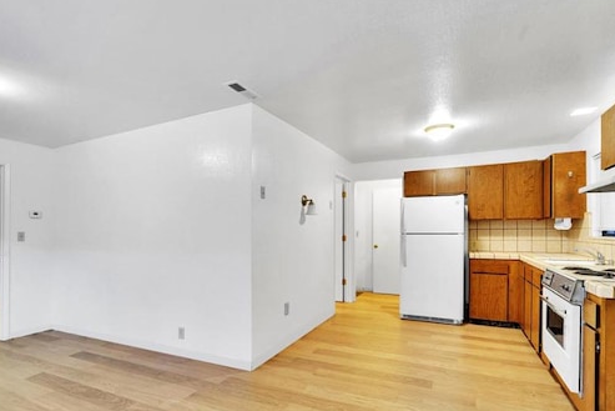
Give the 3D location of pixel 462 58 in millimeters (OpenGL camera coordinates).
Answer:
(959, 919, -2376)

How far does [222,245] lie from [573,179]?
12.7 feet

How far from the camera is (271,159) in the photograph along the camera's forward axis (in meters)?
3.37

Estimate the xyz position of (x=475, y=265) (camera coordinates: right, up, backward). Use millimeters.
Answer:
(2072, -753, -4606)

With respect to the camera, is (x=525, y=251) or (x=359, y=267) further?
(x=359, y=267)

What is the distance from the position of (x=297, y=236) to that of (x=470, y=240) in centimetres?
281

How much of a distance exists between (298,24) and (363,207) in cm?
512

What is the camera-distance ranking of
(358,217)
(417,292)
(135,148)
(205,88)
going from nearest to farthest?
(205,88)
(135,148)
(417,292)
(358,217)

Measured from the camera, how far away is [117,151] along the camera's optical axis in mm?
3754

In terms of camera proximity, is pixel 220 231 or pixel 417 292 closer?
pixel 220 231

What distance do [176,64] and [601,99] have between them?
3.40m

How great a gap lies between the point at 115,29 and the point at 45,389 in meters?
2.65

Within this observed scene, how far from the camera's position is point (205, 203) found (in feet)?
10.6

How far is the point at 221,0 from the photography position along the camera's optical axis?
1687 millimetres

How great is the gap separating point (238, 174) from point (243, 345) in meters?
1.47

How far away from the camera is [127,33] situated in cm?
192

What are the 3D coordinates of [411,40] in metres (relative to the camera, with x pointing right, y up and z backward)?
(0.58, 0.93, -2.13)

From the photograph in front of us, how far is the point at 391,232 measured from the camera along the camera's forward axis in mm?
6639

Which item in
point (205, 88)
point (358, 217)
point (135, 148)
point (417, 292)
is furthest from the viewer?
point (358, 217)

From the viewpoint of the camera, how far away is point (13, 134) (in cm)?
369

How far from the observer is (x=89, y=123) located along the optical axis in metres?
3.40

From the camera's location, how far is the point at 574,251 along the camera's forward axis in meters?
4.51

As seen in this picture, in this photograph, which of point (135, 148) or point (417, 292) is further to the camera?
point (417, 292)
